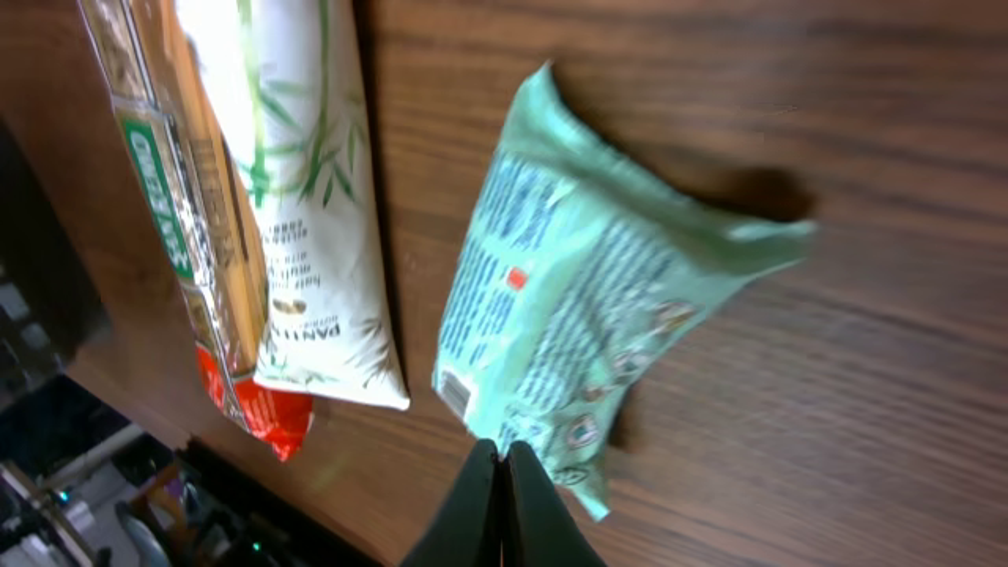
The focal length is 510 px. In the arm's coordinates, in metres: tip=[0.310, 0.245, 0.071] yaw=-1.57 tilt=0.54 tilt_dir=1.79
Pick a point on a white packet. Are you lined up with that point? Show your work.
White packet: at (277, 55)
Where the gripper would land: (599, 329)
Gap right in the image ≈ -0.095 m
Gap up in the image ≈ 0.060 m
Image right, in the arm's axes = (cos(yaw), sin(yaw)) = (cos(-1.57), sin(-1.57)) = (0.001, -1.000)
Image up, in the arm's axes = (-sin(yaw), cos(yaw)) = (1.000, 0.001)
Move = gap right × image right + gap up × image up = -0.095 × (0.001, -1.000) + 0.060 × (1.000, 0.001) = (0.060, 0.095) m
Target = tip + move = (0.310, 0.245) + (0.060, 0.095) = (0.370, 0.340) m
Distance to move = √(0.060² + 0.095²) = 0.112 m
Lined up (within 0.02 m)? 0.112 ≥ 0.02, so no
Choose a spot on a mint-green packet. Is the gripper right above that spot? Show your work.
Mint-green packet: at (604, 262)
Where the gripper would land: (599, 329)
Gap right in the image ≈ -0.002 m
Gap up in the image ≈ 0.019 m
Image right, in the arm's axes = (cos(yaw), sin(yaw)) = (cos(-1.57), sin(-1.57)) = (0.001, -1.000)
Image up, in the arm's axes = (-sin(yaw), cos(yaw)) = (1.000, 0.001)
Move = gap right × image right + gap up × image up = -0.002 × (0.001, -1.000) + 0.019 × (1.000, 0.001) = (0.019, 0.002) m
Target = tip + move = (0.310, 0.245) + (0.019, 0.002) = (0.329, 0.247) m
Distance to move = √(0.019² + 0.002²) = 0.019 m
Lined up (within 0.02 m)? 0.019 < 0.02, so yes
